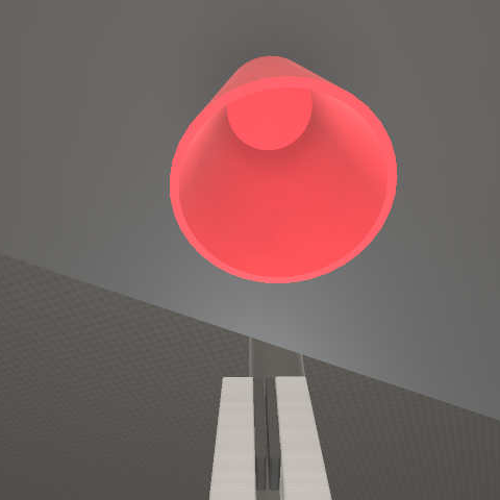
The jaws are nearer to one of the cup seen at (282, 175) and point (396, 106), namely the cup seen at (282, 175).
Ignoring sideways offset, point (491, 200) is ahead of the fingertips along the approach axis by 16.6 centimeters.
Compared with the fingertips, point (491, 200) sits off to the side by 15.2 centimeters to the right.
